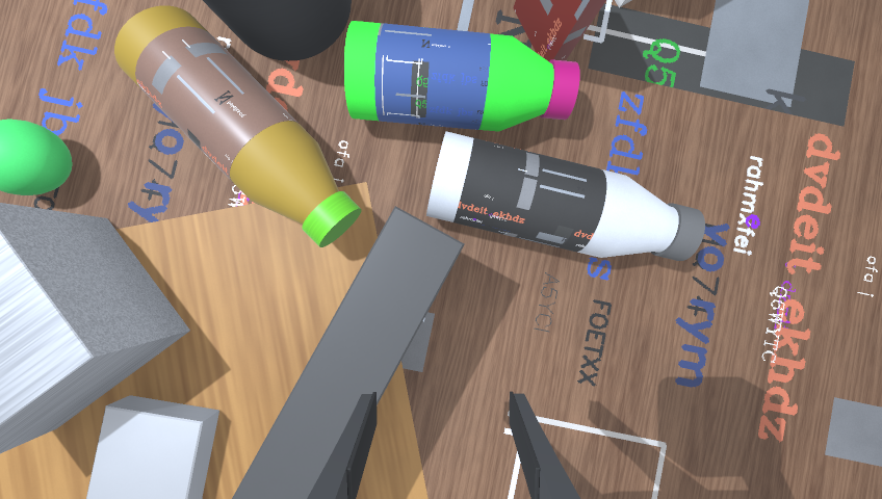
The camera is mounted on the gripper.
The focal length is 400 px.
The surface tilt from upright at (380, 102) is 32 deg.
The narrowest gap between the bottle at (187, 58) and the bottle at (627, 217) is 4 centimeters.
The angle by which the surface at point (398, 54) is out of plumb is 88 deg.
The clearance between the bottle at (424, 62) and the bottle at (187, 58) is 2 centimeters.
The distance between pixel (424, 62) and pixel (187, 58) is 11 centimeters.
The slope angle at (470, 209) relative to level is 47 deg.
